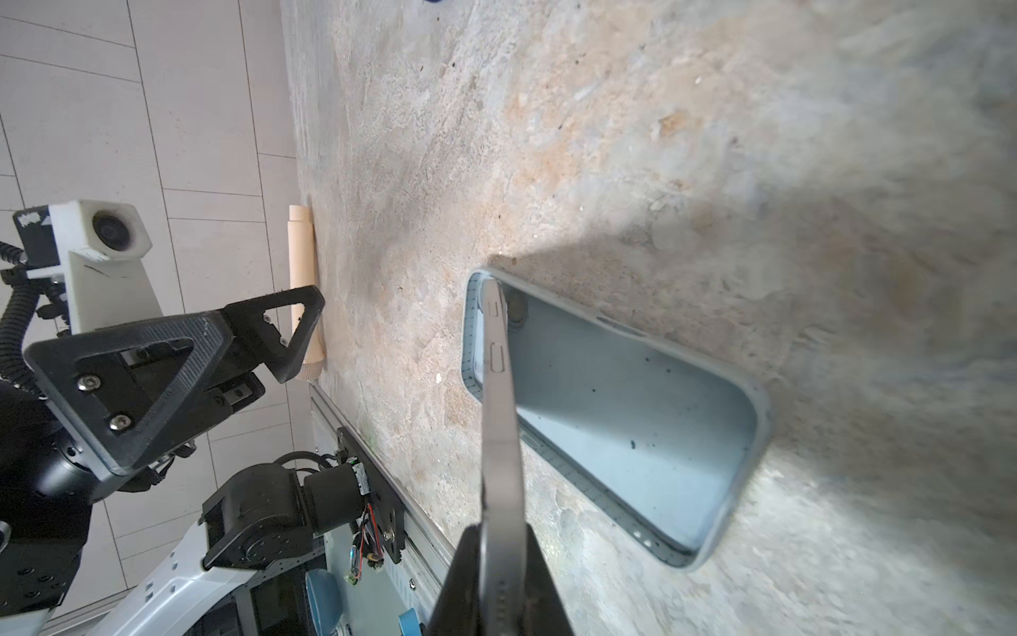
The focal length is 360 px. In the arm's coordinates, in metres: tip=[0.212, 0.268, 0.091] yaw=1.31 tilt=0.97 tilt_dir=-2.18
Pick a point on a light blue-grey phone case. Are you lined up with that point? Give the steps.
Light blue-grey phone case: pixel (633, 407)
Spot straight below the gripper: (645, 457)
Error right in the picture ≈ -0.007 m
Error up in the picture ≈ 0.018 m
Picture right, in the arm's axes = (cos(yaw), sin(yaw)) = (cos(1.31), sin(1.31)) = (0.258, 0.966)
Picture up, in the arm's axes = (-sin(yaw), cos(yaw)) = (-0.966, 0.258)
Move = error right × picture right + error up × picture up = -0.007 × (0.258, 0.966) + 0.018 × (-0.966, 0.258) = (-0.019, -0.002) m
Target = tip + move = (0.212, 0.268) + (-0.019, -0.002) = (0.193, 0.266) m
Length of the move = √((-0.019)² + (-0.002)²) = 0.019 m
Lined up (within 0.02 m)? 0.019 < 0.02, so yes
